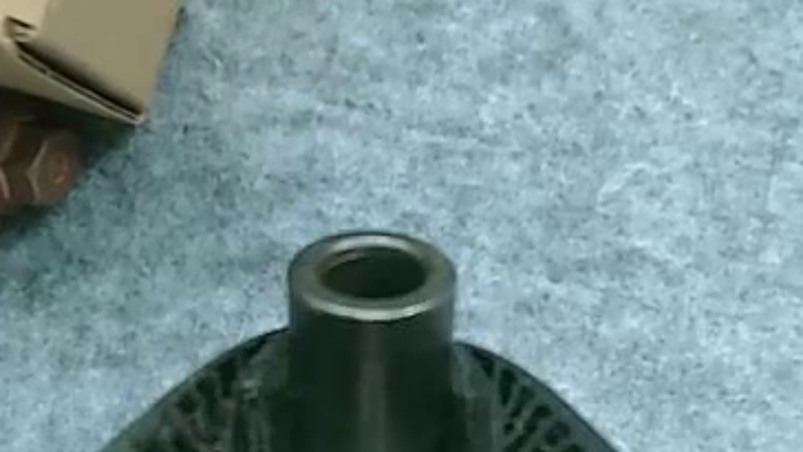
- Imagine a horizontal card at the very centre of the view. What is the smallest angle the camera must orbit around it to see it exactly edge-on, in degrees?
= 84
